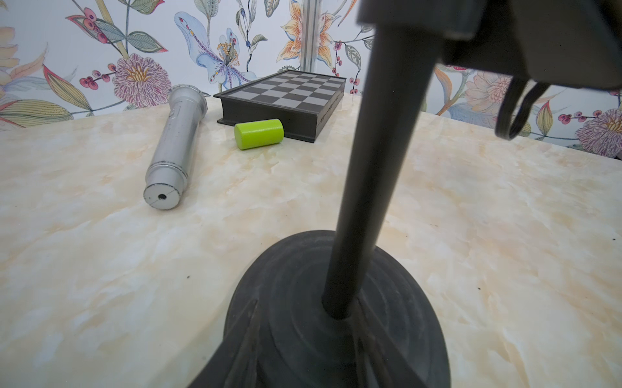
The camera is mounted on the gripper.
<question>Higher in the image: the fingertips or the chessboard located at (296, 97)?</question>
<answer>In the image, the chessboard located at (296, 97) appears higher than the fingertips.</answer>
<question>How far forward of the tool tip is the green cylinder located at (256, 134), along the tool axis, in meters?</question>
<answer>Still 0.205 m.</answer>
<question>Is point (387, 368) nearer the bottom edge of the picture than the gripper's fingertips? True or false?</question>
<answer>True.</answer>
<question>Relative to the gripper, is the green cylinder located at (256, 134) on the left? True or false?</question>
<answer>True.</answer>
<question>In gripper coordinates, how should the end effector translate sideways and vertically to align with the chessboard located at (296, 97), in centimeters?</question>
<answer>Move 1.8 cm left and 5.2 cm up.</answer>
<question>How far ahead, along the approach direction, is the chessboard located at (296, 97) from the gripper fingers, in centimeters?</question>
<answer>About 31.9 cm, forward only.</answer>
